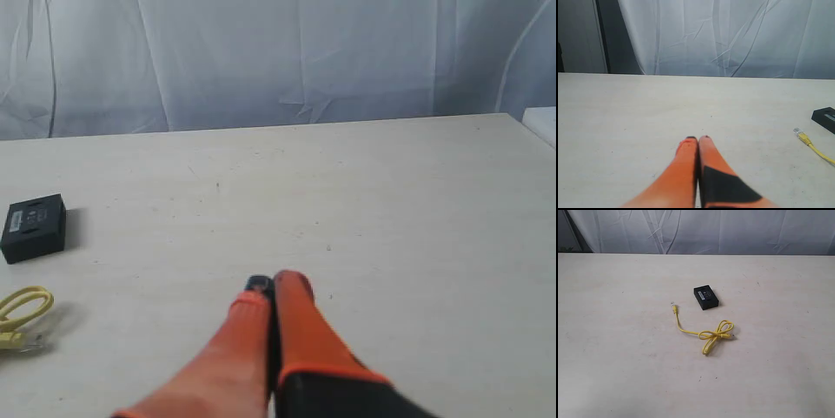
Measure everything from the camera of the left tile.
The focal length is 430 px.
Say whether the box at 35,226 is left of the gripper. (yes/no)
yes
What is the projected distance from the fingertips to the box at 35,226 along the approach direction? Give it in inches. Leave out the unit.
12.0
